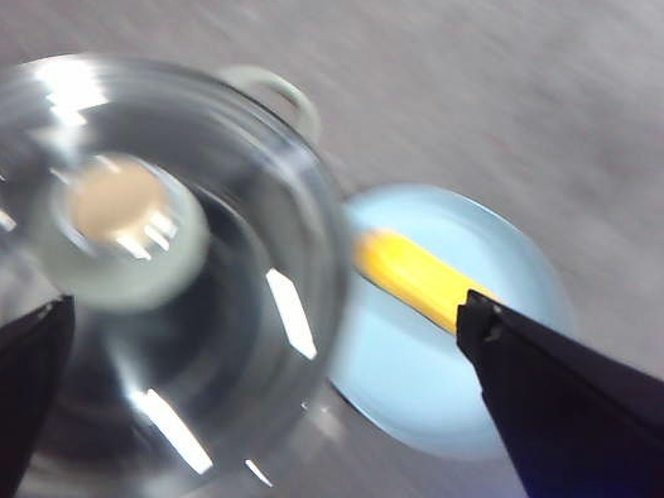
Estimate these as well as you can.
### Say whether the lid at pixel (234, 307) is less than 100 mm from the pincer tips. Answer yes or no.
No

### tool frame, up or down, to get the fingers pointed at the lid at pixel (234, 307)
Down

